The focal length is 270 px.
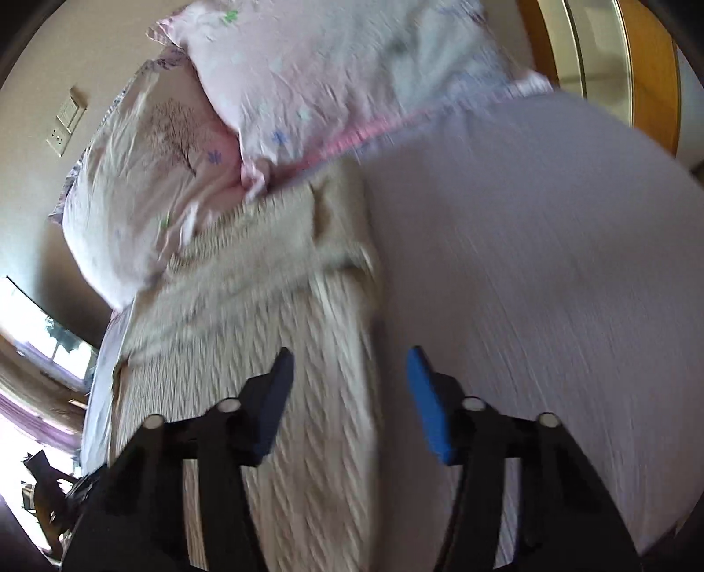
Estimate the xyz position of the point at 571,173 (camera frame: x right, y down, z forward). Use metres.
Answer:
(0.206, -0.108, 0.174)

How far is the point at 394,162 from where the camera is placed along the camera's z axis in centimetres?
26.5

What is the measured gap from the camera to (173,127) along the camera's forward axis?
28.6cm

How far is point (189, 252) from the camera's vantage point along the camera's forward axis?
0.368 metres

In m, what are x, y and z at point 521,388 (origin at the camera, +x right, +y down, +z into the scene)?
(0.109, 0.064, 0.140)

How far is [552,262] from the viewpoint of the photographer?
157 millimetres

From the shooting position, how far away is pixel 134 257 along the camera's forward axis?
354mm

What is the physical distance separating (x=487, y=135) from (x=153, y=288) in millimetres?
563

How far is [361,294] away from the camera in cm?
21.2

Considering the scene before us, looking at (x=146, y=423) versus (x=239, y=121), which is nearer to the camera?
(x=146, y=423)

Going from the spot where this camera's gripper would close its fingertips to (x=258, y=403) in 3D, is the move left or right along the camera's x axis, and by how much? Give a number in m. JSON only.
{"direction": "left", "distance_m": 0.031}

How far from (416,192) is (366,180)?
0.062 metres

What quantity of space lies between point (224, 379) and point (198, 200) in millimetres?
257

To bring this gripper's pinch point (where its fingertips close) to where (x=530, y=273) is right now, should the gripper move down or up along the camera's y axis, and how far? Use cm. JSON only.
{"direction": "up", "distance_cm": 4.7}

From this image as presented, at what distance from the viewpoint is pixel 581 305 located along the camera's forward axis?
0.441ft

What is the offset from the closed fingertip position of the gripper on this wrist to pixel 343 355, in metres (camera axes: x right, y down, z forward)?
(-0.006, 0.011, 0.061)

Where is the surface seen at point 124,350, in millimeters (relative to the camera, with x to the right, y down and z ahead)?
(-490, 134, 426)

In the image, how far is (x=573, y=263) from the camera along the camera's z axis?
14.7cm

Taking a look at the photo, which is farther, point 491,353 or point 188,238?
point 188,238

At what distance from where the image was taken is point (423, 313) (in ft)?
0.629

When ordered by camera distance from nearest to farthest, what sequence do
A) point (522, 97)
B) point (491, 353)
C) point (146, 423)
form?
point (146, 423)
point (491, 353)
point (522, 97)

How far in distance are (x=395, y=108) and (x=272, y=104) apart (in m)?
0.152

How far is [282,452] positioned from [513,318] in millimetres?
194

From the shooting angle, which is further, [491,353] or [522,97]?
[522,97]

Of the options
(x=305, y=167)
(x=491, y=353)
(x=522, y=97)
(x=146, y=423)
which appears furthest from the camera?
(x=305, y=167)

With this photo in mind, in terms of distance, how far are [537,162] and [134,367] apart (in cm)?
69.1

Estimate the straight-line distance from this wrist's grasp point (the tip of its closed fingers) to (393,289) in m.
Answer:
0.095
